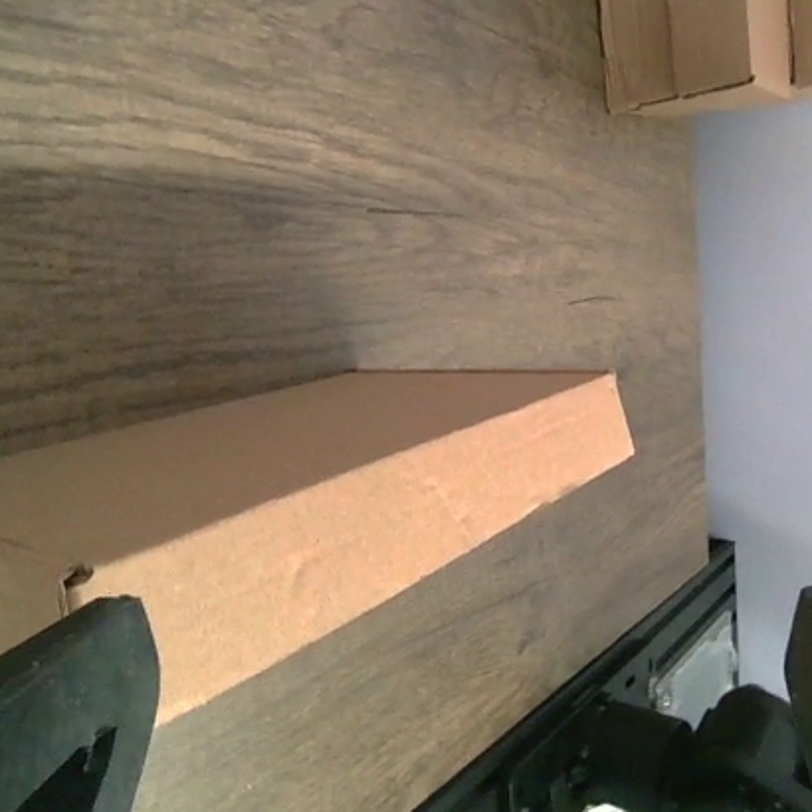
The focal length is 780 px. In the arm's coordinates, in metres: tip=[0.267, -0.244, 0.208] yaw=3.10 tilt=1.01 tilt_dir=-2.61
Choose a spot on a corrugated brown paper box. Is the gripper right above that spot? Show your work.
Corrugated brown paper box: pixel (264, 517)
Spot straight below the gripper: (159, 564)
Offset right in the picture: about 0.023 m
Offset up in the picture: about 0.005 m
Picture right, in the arm's axes = (cos(yaw), sin(yaw)) = (cos(3.10), sin(3.10)) = (-0.999, 0.042)
Picture up, in the arm's axes = (-sin(yaw), cos(yaw)) = (-0.042, -0.999)
Move = offset right * picture right + offset up * picture up = 0.023 * (-0.999, 0.042) + 0.005 * (-0.042, -0.999) = (-0.023, -0.004) m
New position = tip + move = (0.267, -0.244) + (-0.023, -0.004) = (0.244, -0.248) m
Distance to move = sqrt((-0.023)^2 + (-0.004)^2) = 0.023 m
Lined up (within 0.02 m)? 0.023 >= 0.02, so no
